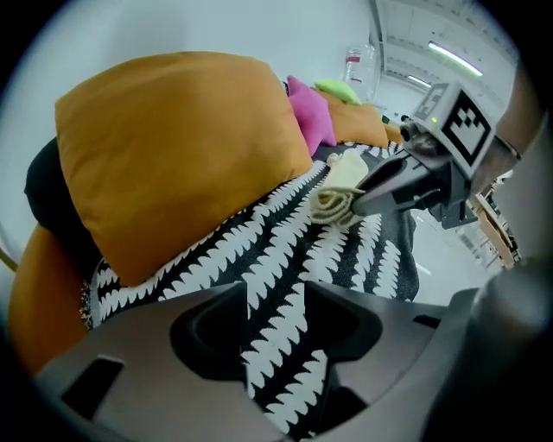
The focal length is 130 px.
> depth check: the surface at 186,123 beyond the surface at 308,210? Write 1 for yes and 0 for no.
0
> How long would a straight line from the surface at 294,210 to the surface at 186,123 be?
The straight-line distance between the surface at 294,210 and the surface at 186,123 is 228mm.
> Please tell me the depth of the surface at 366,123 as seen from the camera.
The distance between the lens and the surface at 366,123 is 561mm.
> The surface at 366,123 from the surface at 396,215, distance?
The surface at 396,215 lies at a distance from the surface at 366,123 of about 648mm.
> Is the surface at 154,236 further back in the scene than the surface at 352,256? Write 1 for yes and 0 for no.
0
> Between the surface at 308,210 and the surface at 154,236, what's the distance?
The surface at 308,210 and the surface at 154,236 sit about 256mm from each other.
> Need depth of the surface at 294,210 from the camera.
The camera's distance to the surface at 294,210 comes out to 256mm.
